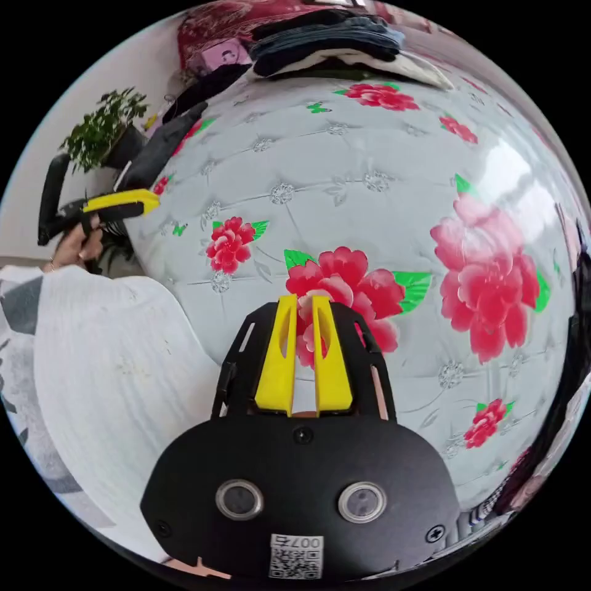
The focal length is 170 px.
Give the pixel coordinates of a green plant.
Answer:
(101, 126)

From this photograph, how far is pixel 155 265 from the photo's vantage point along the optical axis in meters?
0.20

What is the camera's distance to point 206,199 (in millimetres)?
167
